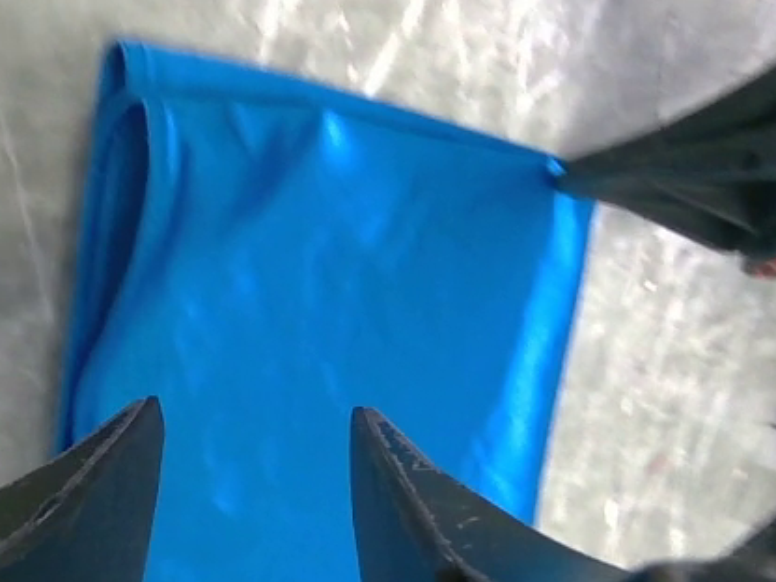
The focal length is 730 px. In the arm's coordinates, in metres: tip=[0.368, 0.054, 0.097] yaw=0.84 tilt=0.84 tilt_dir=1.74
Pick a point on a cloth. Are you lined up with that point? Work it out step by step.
Cloth: at (304, 252)
Going straight down, the gripper lands at: (103, 335)
Offset right in the picture ≈ 0.074 m
Offset up in the picture ≈ 0.019 m
Picture right, in the arm's axes = (cos(yaw), sin(yaw)) = (cos(0.84), sin(0.84)) = (0.667, 0.745)
Picture up, in the arm's axes = (-sin(yaw), cos(yaw)) = (-0.745, 0.667)
Move = offset right · picture right + offset up · picture up = 0.074 · (0.667, 0.745) + 0.019 · (-0.745, 0.667) = (0.035, 0.068) m
Target = tip + move = (0.368, 0.054) + (0.035, 0.068) = (0.403, 0.122) m
Distance to move = √(0.035² + 0.068²) = 0.076 m
Lined up (within 0.02 m)? 0.076 ≥ 0.02, so no
